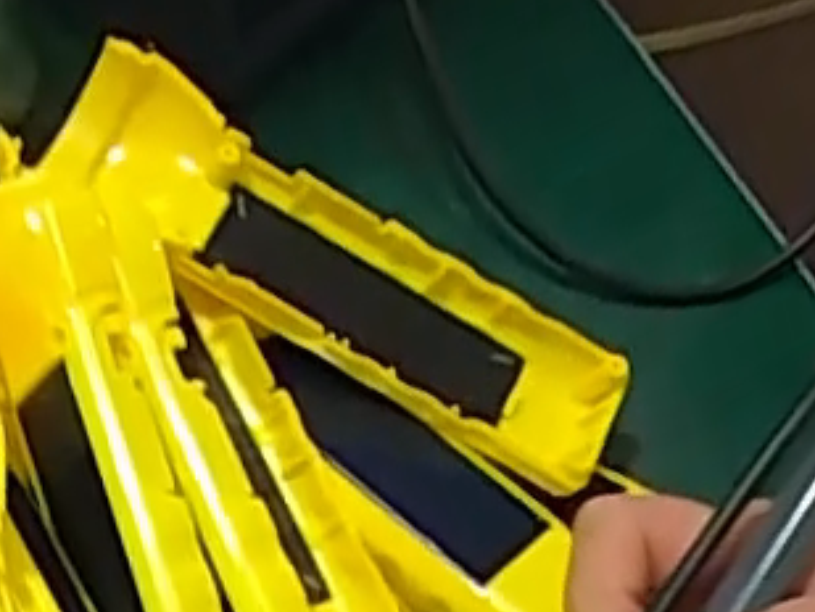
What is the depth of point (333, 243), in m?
0.390
